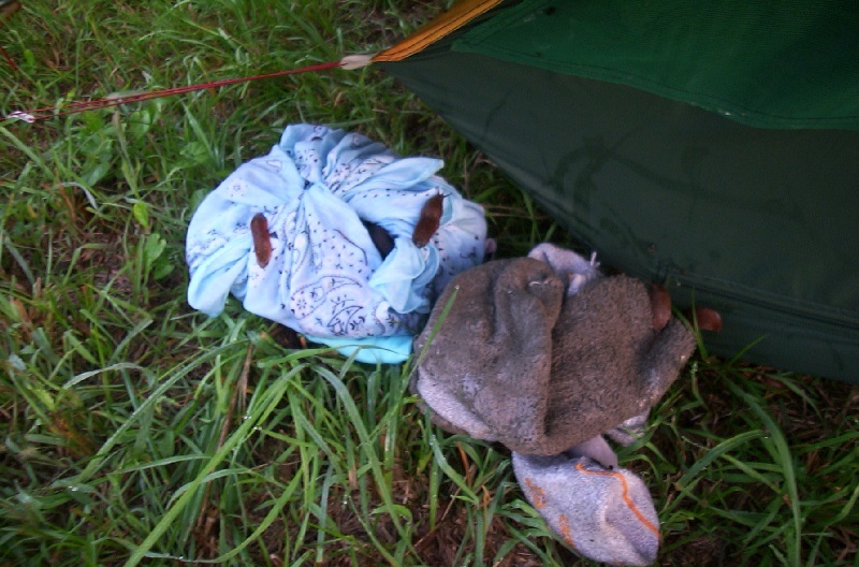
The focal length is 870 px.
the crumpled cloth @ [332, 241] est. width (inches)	11
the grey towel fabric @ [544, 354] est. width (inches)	9
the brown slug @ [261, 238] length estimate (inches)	2
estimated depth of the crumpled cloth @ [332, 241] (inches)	31
